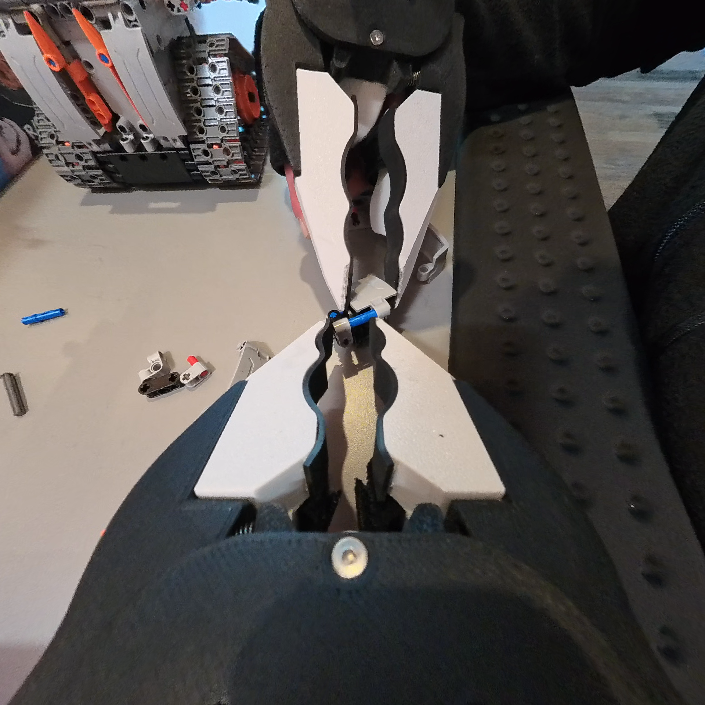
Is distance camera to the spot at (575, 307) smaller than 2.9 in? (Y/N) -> N
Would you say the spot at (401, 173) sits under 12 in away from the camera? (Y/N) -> Y
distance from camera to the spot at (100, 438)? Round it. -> 7 in
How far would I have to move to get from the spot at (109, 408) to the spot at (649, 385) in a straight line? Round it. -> 11 in
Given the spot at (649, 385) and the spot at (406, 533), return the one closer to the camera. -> The spot at (406, 533)
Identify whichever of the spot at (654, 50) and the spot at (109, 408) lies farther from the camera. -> The spot at (654, 50)
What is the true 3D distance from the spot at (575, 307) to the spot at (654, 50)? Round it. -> 10 in
